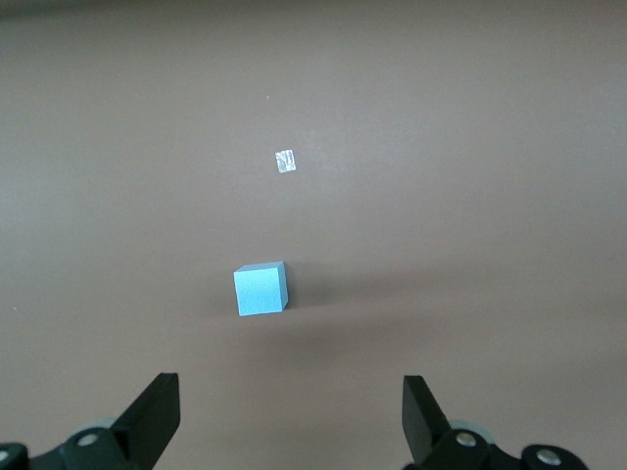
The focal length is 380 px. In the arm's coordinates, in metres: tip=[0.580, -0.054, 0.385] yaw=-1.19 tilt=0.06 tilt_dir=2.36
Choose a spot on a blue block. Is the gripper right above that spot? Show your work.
Blue block: at (260, 283)
Spot straight below the gripper: (324, 252)
Offset right in the image: about -0.082 m
Offset up in the image: about -0.032 m
Image right, in the arm's axes = (cos(yaw), sin(yaw)) = (cos(-1.19), sin(-1.19)) = (0.372, -0.928)
Image up, in the arm's axes = (-sin(yaw), cos(yaw)) = (0.928, 0.372)
Move = offset right * image right + offset up * image up = -0.082 * (0.372, -0.928) + (-0.032) * (0.928, 0.372) = (-0.060, 0.064) m
New position = tip + move = (0.580, -0.054) + (-0.060, 0.064) = (0.520, 0.010) m
Length of the move = sqrt((-0.060)^2 + 0.064^2) = 0.088 m
Lined up (within 0.02 m)? 0.088 >= 0.02, so no
